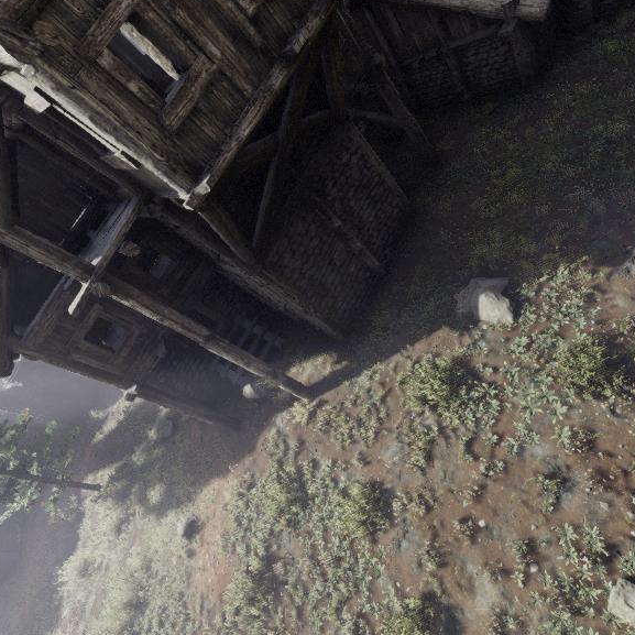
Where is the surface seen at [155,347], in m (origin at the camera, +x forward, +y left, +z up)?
(10.86, 4.92, -0.91)

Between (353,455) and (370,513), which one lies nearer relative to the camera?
(370,513)

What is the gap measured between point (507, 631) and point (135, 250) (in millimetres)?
9931

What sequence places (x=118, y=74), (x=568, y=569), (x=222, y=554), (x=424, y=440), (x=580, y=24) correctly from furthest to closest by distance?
(x=580, y=24) > (x=222, y=554) > (x=424, y=440) > (x=568, y=569) > (x=118, y=74)

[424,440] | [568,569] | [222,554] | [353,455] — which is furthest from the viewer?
[222,554]

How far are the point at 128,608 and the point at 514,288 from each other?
15.8 meters

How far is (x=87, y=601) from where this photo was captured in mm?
14270

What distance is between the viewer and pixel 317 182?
392 inches

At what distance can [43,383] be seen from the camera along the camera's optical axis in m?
22.1

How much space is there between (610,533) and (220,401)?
1298cm

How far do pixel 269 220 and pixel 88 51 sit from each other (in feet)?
14.5

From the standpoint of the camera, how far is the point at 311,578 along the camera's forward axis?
890cm

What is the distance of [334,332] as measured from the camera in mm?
11651

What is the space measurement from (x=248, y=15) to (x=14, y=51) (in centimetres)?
337

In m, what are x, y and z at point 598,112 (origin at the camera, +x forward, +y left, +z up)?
(9.88, -8.03, 5.85)

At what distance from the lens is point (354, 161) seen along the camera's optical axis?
10.5 meters

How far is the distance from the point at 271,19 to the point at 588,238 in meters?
8.08

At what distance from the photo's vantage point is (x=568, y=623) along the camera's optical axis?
5538 mm

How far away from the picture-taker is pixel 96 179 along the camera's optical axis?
29.3 feet

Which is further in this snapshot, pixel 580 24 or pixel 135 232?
pixel 580 24

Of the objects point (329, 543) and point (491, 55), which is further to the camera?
point (491, 55)

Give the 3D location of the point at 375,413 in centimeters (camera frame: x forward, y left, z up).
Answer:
(995, -167, -272)

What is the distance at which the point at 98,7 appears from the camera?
4.81 metres
